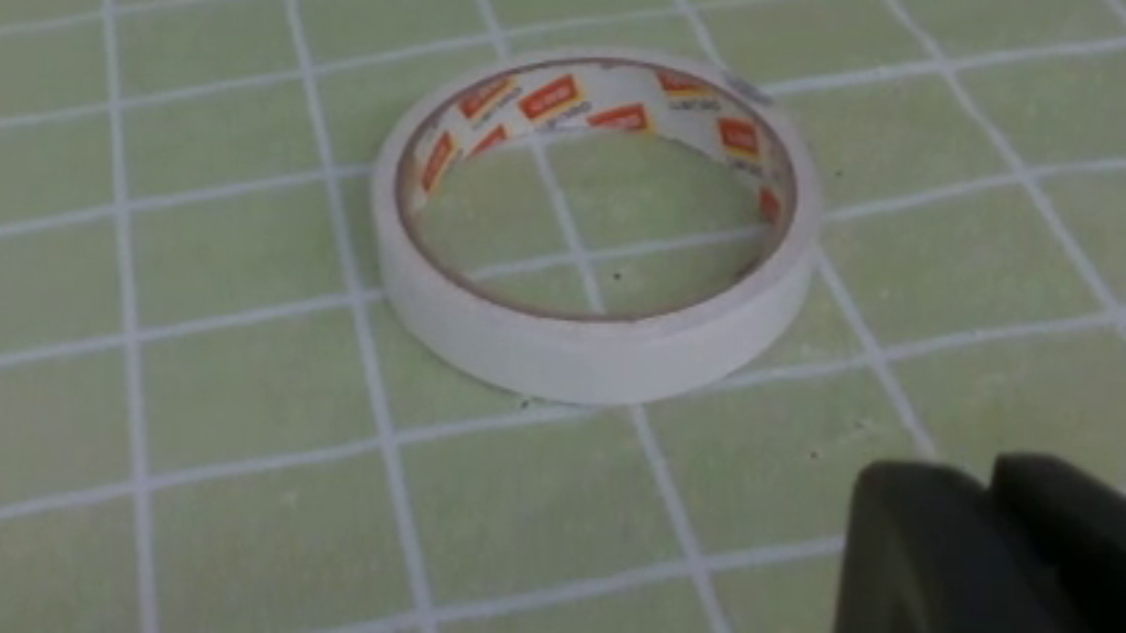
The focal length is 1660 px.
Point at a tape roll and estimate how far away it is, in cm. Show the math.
Position in the image: (554, 357)
Opposite edges: (378, 247), (820, 207)
Span in the image = √((820 − 378)² + (247 − 207)²) = 444 px
True span ≈ 9.2 cm
Depth = focal length × true span ÷ span in the image = 1660 × 9.2 ÷ 444 = 34.4 cm
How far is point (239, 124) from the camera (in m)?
0.417
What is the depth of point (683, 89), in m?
0.385
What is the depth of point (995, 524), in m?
0.102
